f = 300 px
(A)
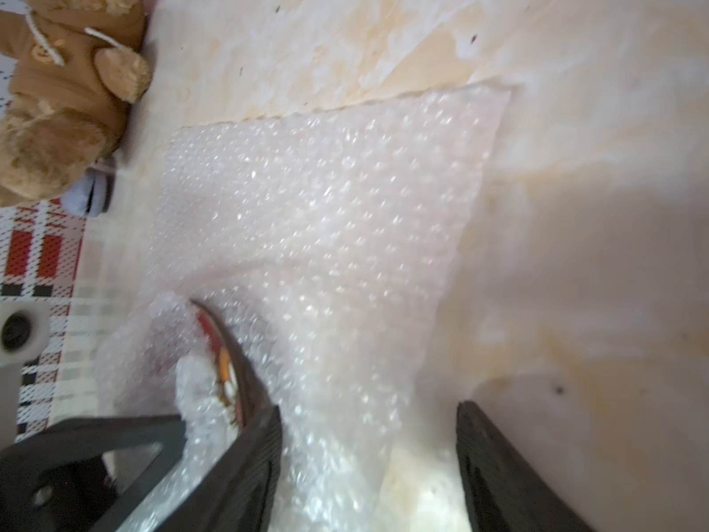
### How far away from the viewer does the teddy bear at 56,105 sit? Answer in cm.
Somewhere near 35.5 centimeters.

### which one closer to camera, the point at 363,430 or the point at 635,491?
The point at 635,491 is closer.

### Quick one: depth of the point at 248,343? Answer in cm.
Approximately 17.7 centimeters.

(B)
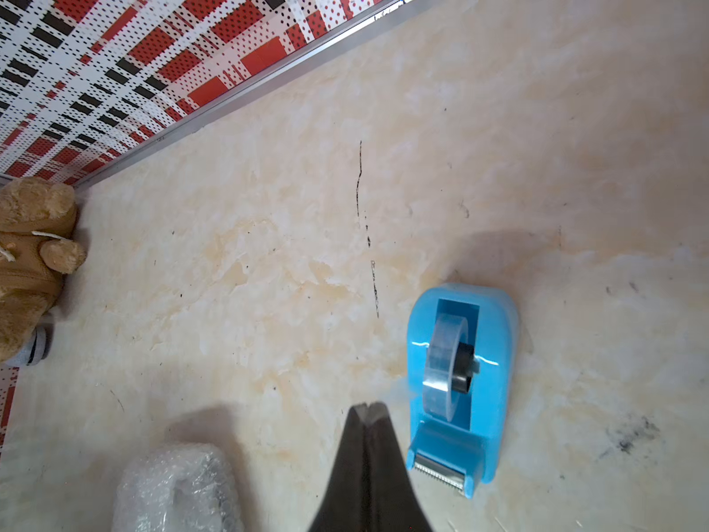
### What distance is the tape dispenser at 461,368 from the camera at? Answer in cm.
14.8 centimeters from the camera.

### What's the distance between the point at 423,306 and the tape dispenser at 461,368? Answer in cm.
My estimate is 3.7 centimeters.

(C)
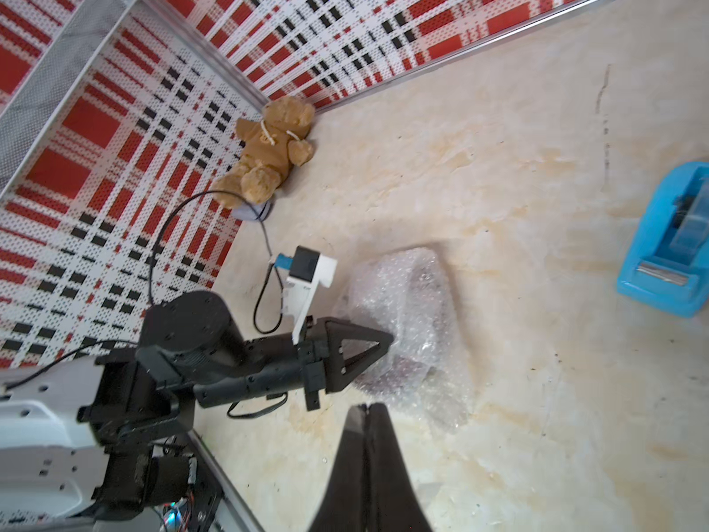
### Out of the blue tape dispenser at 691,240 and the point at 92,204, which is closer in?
The blue tape dispenser at 691,240 is the nearer one.

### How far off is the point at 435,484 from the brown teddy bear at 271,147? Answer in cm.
I'd say 66.8 centimeters.

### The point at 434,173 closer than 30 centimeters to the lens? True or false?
False.

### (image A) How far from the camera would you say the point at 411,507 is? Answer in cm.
10.6 centimeters from the camera.

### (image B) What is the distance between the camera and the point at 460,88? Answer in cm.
I'd estimate 22.7 centimeters.

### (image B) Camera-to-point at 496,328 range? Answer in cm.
I'd estimate 14.6 centimeters.

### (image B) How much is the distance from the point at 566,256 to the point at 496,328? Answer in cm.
Just about 7.1 centimeters.

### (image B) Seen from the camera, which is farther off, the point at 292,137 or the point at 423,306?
The point at 292,137 is further.

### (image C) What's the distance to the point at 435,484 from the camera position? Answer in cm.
The point at 435,484 sits about 28.0 centimeters away.

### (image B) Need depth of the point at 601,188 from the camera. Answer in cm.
Depth: 17.0 centimeters.

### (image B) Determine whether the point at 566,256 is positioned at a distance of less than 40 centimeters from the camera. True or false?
True.

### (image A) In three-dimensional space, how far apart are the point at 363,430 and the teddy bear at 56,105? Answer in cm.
It's about 48.3 centimeters.

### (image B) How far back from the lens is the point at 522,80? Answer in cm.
I'd say 20.5 centimeters.

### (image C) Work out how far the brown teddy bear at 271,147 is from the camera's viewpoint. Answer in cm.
Depth: 69.6 centimeters.

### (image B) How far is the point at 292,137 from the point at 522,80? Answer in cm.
approx 21.4 centimeters

